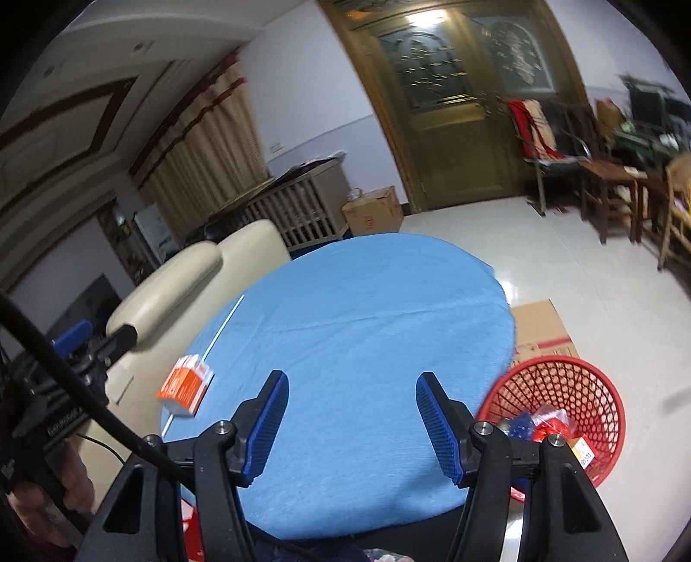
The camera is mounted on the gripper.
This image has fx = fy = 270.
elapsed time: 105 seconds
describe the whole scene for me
the gripper's open jaws point at a round table covered in blue cloth, with an orange and white box and a thin white stick at its left side. a red basket with some items in it sits to the right, next to a piece of cardboard on the shiny pale floor. further back there's a cream sofa, striped curtains, a cardboard box, some chairs and a large brownish double door.

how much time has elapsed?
105 seconds have elapsed.

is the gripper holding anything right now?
no, its jaws are open with nothing between them.

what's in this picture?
a wrist-camera view of a living room with a round blue-covered table, a cream sofa, a red plastic basket and a big double door at the back.

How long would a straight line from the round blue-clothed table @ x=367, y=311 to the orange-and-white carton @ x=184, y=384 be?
Best guess: 44 centimetres.

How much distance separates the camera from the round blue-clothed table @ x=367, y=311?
Maybe 57 centimetres.

